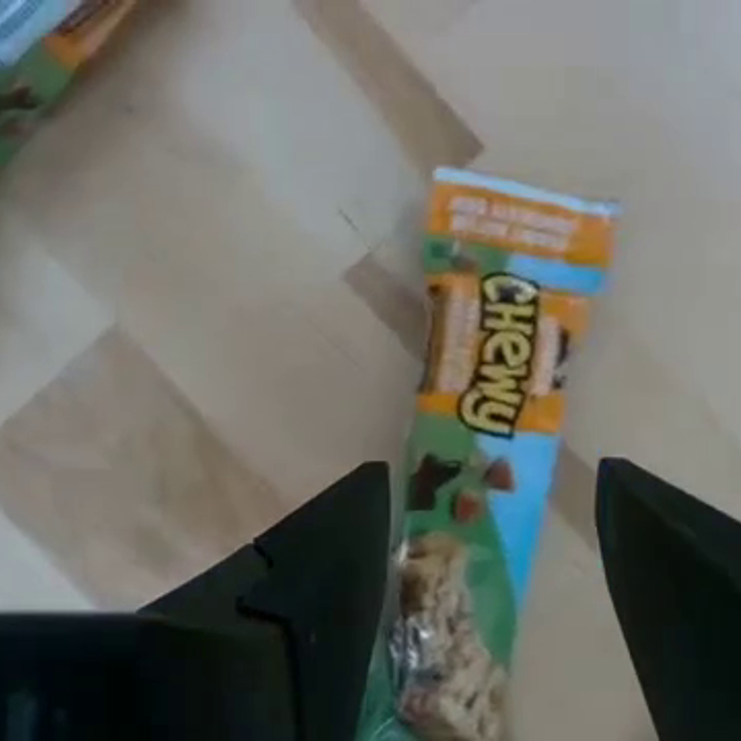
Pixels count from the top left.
orange-ended Chewy bar pixel: [482, 484]
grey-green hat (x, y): Not in the image.
